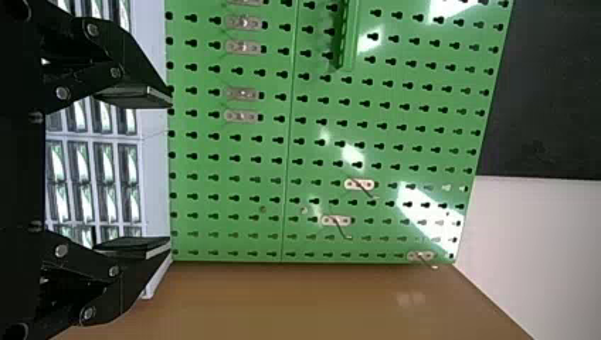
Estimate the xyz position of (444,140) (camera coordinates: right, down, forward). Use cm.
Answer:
(39.7, -8.9, 85.1)

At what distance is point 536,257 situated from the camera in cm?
114.0

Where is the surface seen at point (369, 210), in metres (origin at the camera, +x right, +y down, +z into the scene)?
(0.195, 0.109, 0.888)

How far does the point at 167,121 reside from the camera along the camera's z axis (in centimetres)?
76.9

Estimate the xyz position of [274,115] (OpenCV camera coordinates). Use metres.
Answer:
(-0.071, -0.148, 0.788)

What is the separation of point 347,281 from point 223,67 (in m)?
0.667

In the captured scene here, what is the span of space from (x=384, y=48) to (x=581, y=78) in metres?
0.680

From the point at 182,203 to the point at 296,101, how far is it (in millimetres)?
412

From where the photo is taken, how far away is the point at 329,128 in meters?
0.811

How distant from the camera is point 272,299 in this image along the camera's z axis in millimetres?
766

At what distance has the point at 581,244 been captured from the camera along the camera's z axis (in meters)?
1.142

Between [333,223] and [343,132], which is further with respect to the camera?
[333,223]

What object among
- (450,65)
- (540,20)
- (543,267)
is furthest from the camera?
(543,267)

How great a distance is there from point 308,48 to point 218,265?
650 millimetres

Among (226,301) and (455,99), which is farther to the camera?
(455,99)

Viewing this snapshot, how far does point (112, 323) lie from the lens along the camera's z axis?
25.52 inches

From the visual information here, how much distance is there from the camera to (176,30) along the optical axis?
0.717 meters

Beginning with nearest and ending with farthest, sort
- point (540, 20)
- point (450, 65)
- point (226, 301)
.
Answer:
point (226, 301)
point (450, 65)
point (540, 20)

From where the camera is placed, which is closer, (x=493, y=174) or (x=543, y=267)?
(x=493, y=174)

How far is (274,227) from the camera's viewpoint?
87.3 centimetres

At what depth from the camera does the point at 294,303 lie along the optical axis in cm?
75.6

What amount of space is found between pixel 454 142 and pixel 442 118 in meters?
0.079

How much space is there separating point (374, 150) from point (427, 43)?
0.304 metres
